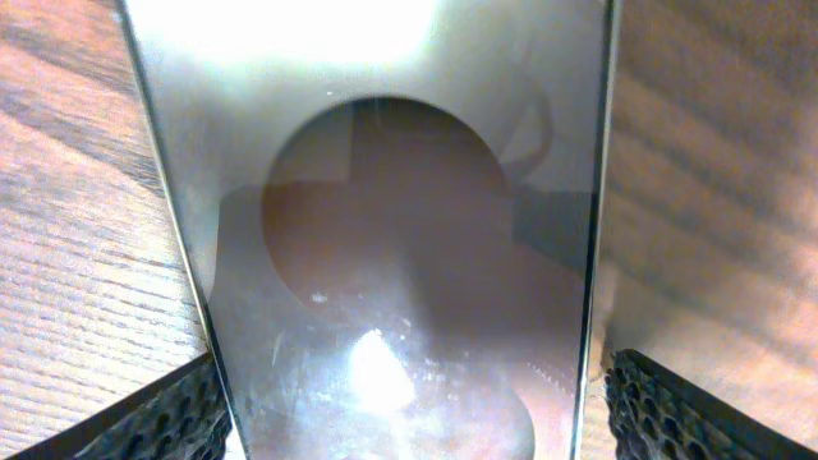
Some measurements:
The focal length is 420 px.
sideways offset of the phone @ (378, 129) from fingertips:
0.5 cm left.
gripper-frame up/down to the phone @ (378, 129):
5.5 cm up.
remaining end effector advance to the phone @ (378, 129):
0.7 cm.
